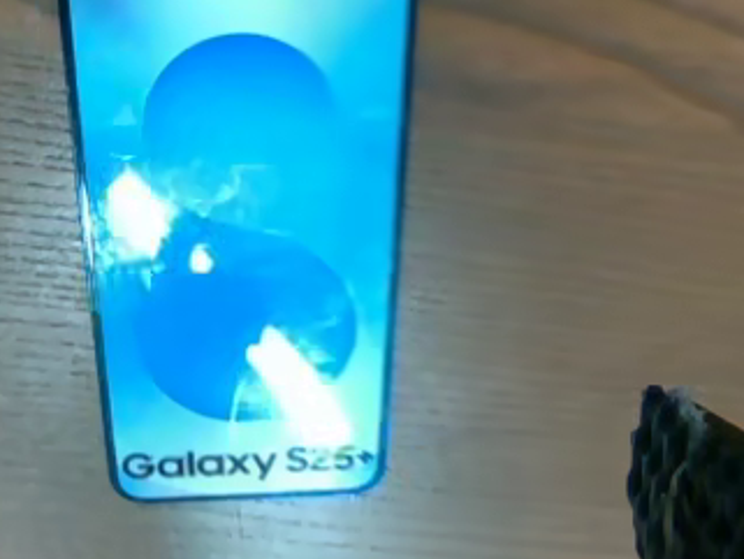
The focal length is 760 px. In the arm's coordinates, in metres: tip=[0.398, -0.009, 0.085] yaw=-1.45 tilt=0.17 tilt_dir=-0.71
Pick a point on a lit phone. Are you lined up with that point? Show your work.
Lit phone: at (237, 195)
Going straight down, the gripper lands at: (257, 198)
Offset right in the picture ≈ -0.004 m
Offset up in the picture ≈ 0.001 m
Picture right, in the arm's axes = (cos(yaw), sin(yaw)) = (cos(-1.45), sin(-1.45)) = (0.121, -0.993)
Picture up, in the arm's axes = (-sin(yaw), cos(yaw)) = (0.993, 0.121)
Move = offset right × picture right + offset up × picture up = -0.004 × (0.121, -0.993) + 0.001 × (0.993, 0.121) = (0.001, 0.004) m
Goal = tip + move = (0.398, -0.009) + (0.001, 0.004) = (0.399, -0.005) m
Distance to move = √(0.001² + 0.004²) = 0.004 m
Lined up (within 0.02 m)? 0.004 < 0.02, so yes
